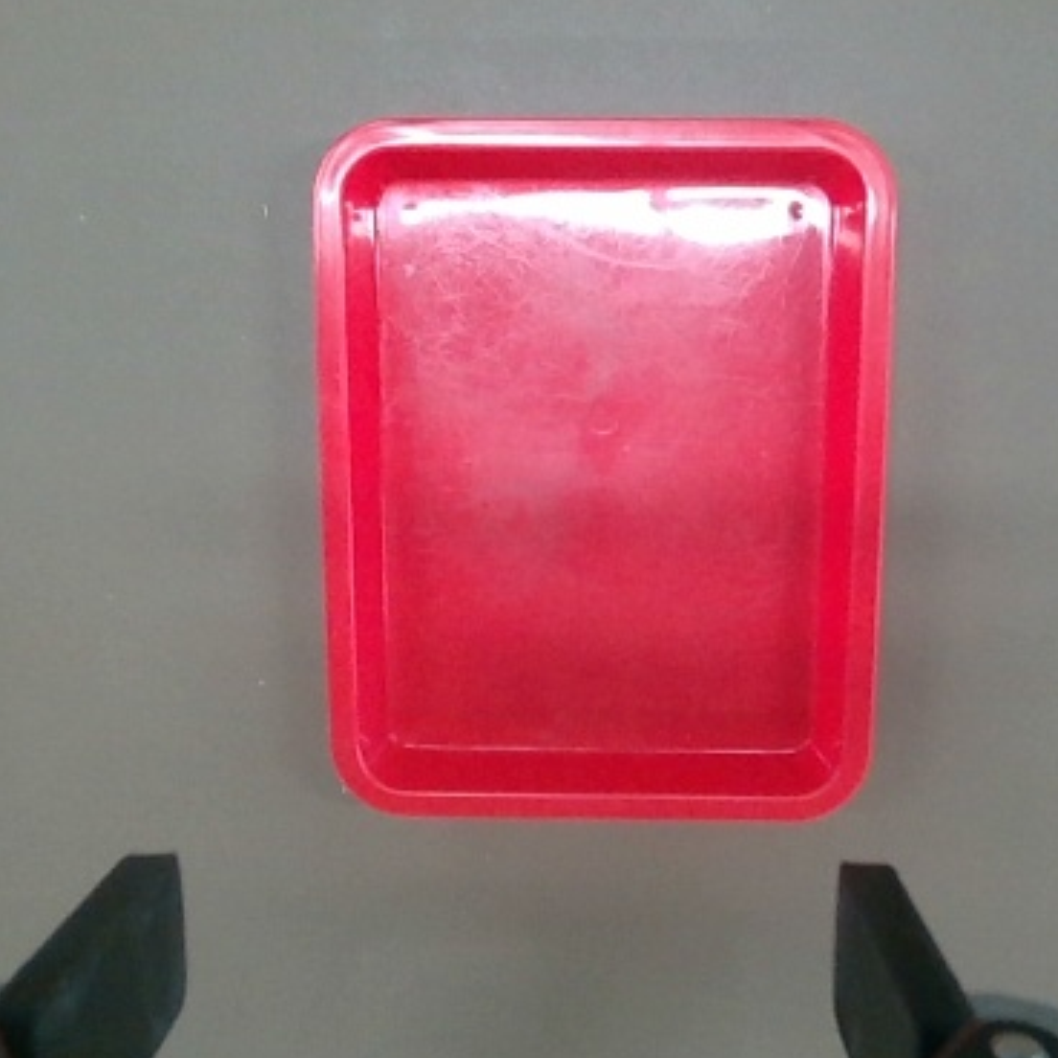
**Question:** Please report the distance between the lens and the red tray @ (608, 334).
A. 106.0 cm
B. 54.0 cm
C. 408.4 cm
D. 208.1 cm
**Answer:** B

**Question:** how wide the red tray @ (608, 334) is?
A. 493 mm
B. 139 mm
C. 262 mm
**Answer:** C

